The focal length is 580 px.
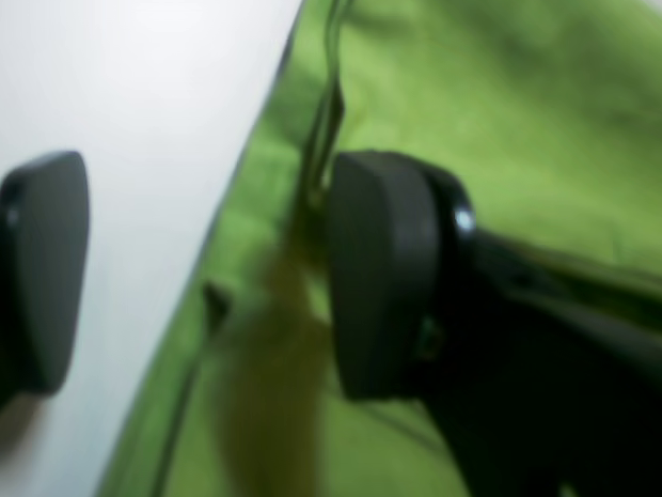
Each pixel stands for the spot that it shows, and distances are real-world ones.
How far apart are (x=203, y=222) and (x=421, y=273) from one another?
0.221 ft

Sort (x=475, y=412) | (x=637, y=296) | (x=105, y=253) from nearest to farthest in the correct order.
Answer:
(x=475, y=412), (x=105, y=253), (x=637, y=296)

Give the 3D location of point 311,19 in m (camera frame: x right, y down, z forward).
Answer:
(-0.005, -0.060, 0.152)

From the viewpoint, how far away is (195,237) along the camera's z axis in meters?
0.136

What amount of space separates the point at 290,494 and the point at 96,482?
1.79 inches

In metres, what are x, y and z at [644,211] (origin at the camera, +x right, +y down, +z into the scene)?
(0.092, -0.012, 0.196)

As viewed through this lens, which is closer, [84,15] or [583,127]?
[84,15]

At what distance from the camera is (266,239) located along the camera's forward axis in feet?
0.466

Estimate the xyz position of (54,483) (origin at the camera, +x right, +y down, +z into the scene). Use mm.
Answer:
(-60, 52, 120)

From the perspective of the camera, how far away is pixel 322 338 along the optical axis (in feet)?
0.477

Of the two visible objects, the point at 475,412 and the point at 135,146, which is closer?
the point at 475,412

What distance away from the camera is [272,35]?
14.7 cm

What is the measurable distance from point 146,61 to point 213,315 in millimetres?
64

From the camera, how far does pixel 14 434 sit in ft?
0.382

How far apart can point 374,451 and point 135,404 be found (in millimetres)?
60

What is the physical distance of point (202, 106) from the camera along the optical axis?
5.47 inches

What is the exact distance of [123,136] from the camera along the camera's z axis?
0.130 meters

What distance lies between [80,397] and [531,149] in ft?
0.465

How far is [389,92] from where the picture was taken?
162mm

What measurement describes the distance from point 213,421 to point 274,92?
0.082 metres

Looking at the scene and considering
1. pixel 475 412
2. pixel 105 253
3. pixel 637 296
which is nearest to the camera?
pixel 475 412

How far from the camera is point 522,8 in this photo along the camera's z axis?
0.562 ft
